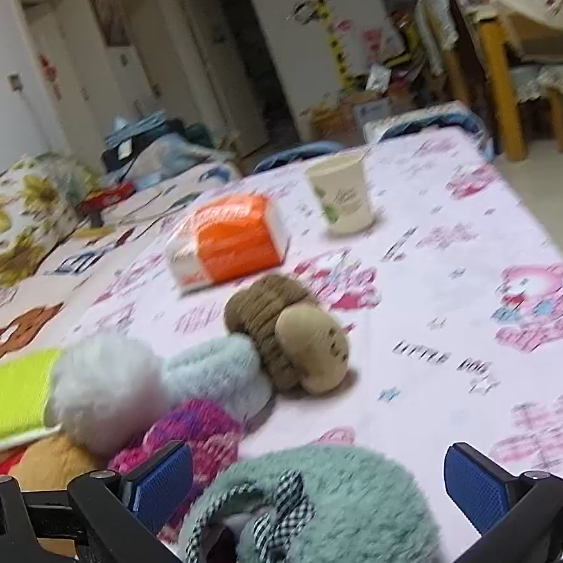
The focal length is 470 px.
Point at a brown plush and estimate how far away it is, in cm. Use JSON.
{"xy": [302, 346], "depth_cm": 24.7}
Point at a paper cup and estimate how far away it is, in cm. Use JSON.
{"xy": [337, 180], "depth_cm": 43.4}
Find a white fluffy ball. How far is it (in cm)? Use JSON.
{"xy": [106, 381], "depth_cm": 20.3}
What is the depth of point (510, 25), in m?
1.326
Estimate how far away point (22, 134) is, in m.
1.539
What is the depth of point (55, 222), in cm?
132.6
